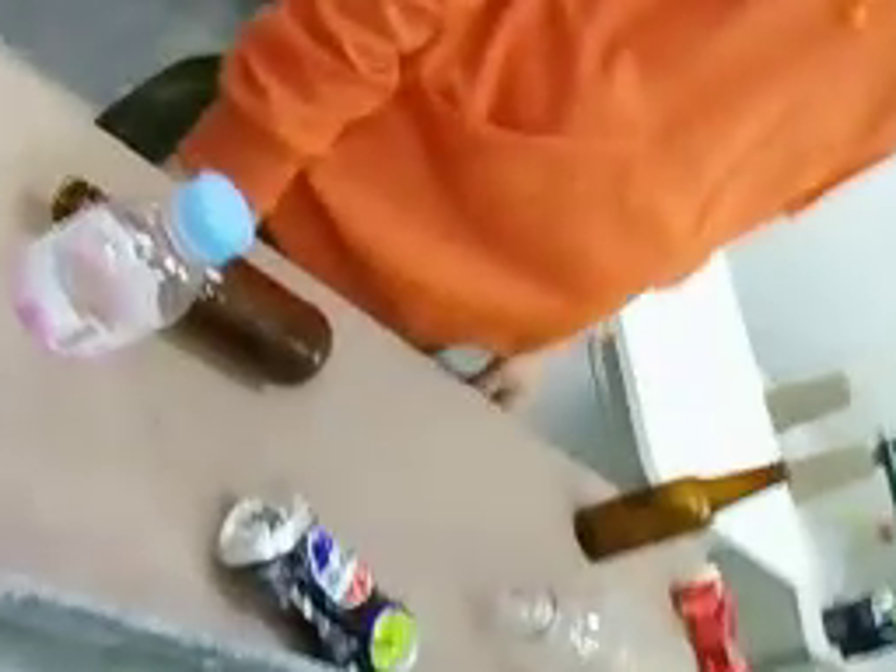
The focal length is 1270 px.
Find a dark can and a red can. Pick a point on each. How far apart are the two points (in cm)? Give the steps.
Dark can: at (323, 586), depth ~ 67.0 cm
Red can: at (708, 631), depth ~ 124.1 cm
Gap across the image ~ 39.4 cm
Depth gap = 124.1 - 67.0 = 57.1 cm
Distance = sqrt(gap across the image**2 + depth gap**2) = sqrt(39.4**2 + 57.1**2) = 69.4 cm
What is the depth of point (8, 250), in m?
0.609
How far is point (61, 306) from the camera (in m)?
0.479
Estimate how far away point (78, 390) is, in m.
0.621
